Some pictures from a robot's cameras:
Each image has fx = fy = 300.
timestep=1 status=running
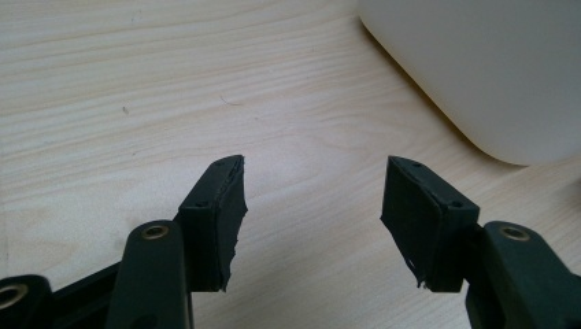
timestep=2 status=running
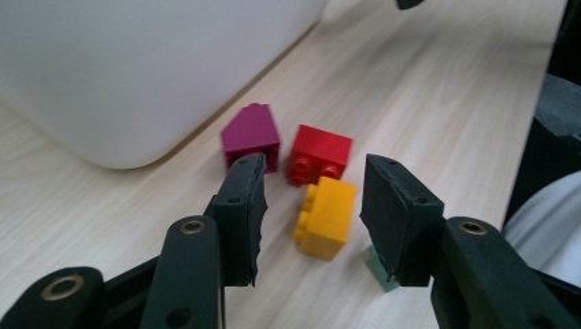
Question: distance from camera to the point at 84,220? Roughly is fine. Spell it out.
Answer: sixteen centimetres

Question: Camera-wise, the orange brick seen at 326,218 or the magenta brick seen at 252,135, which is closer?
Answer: the orange brick

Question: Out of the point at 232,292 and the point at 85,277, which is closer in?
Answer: the point at 85,277

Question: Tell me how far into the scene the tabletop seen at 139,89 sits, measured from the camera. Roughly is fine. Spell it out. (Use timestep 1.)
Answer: seventeen centimetres

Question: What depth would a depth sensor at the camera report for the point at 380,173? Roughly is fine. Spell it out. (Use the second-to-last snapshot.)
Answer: sixteen centimetres

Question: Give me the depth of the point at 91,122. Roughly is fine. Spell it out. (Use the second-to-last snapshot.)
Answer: fifteen centimetres

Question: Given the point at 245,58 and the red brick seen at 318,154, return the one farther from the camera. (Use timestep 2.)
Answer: the point at 245,58

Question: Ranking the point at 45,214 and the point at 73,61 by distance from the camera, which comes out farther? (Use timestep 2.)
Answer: the point at 45,214

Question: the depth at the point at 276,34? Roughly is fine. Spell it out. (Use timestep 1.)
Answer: twenty-one centimetres

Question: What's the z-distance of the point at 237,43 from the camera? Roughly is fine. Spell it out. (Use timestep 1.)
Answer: twenty centimetres

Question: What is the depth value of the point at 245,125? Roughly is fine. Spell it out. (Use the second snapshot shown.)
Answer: sixteen centimetres

